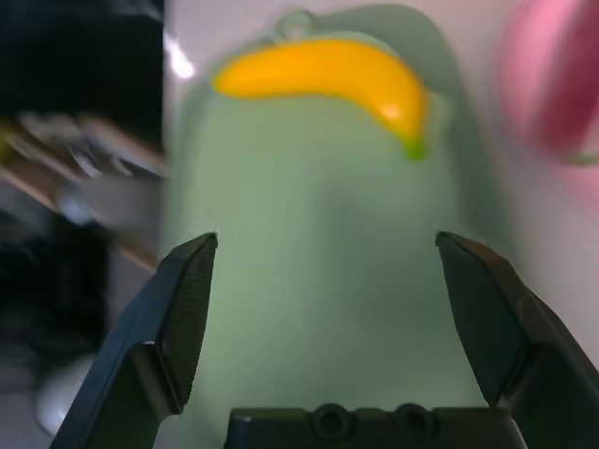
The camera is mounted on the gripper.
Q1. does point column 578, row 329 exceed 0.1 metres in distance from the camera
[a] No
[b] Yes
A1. b

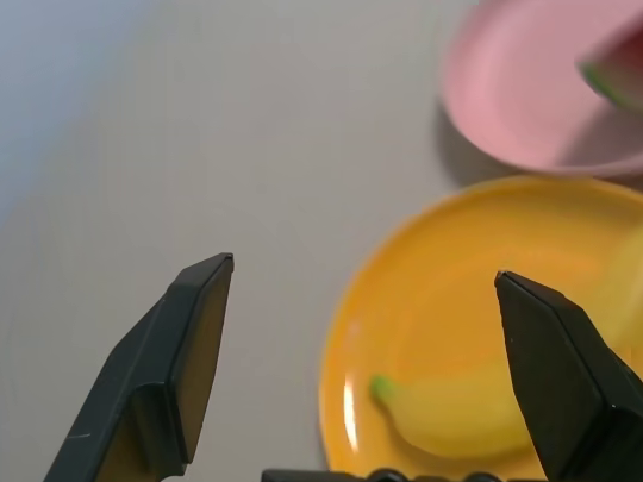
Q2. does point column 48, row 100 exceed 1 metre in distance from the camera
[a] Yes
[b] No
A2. b

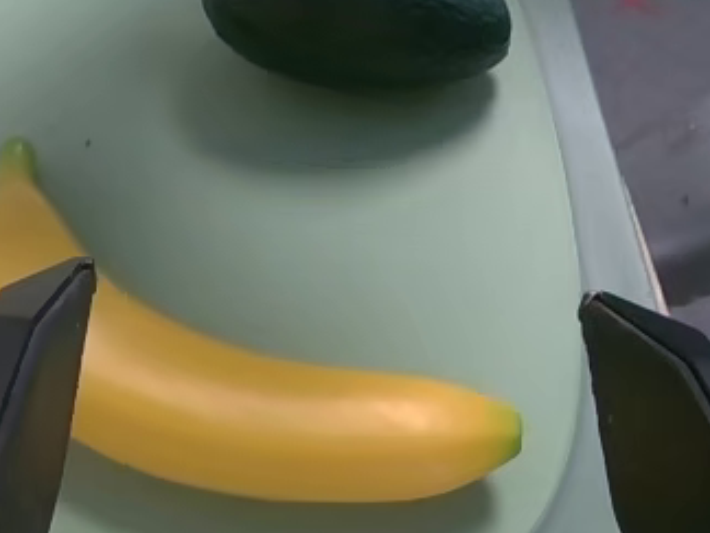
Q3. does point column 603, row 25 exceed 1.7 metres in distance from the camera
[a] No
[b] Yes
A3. a

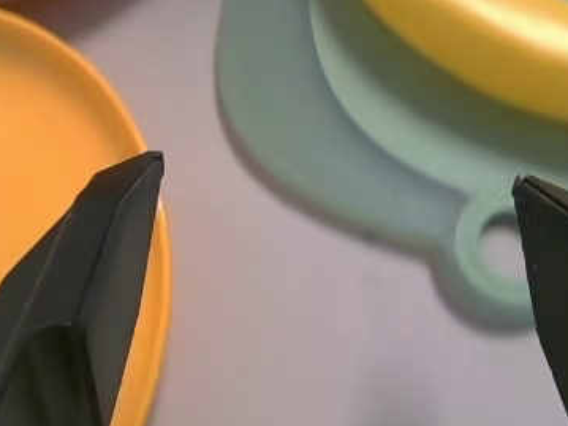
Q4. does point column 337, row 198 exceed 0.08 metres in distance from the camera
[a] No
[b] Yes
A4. b

